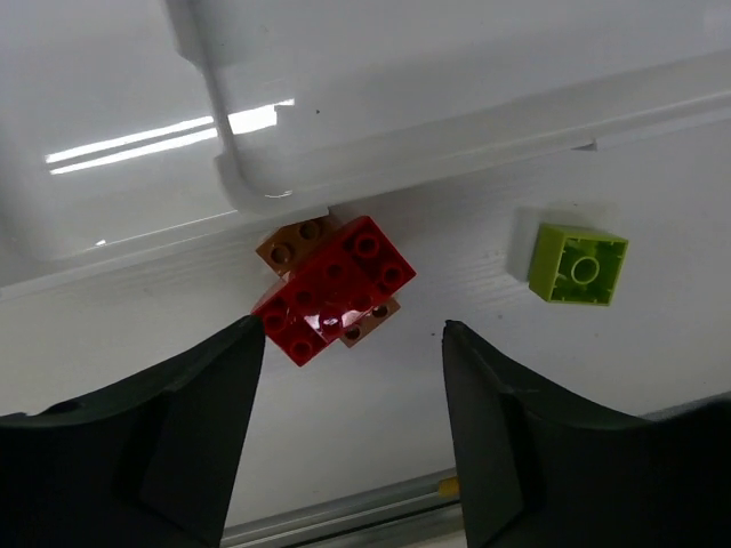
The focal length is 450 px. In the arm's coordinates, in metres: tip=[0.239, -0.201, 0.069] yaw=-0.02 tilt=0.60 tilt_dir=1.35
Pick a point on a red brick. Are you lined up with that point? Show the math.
Red brick: at (334, 285)
Going straight down, the gripper lands at: (340, 296)
Gap right in the image ≈ -0.003 m
Gap up in the image ≈ 0.005 m
Image right, in the arm's axes = (cos(yaw), sin(yaw)) = (cos(-0.02), sin(-0.02)) = (1.000, -0.020)
Image up, in the arm's axes = (-sin(yaw), cos(yaw)) = (0.020, 1.000)
Move = gap right * image right + gap up * image up = -0.003 * (1.000, -0.020) + 0.005 * (0.020, 1.000) = (-0.003, 0.005) m
Target = tip + move = (0.239, -0.201) + (-0.003, 0.005) = (0.236, -0.196) m
Length of the move = sqrt((-0.003)^2 + 0.005^2) = 0.006 m
Lined up (within 0.02 m)? 0.006 < 0.02, so yes
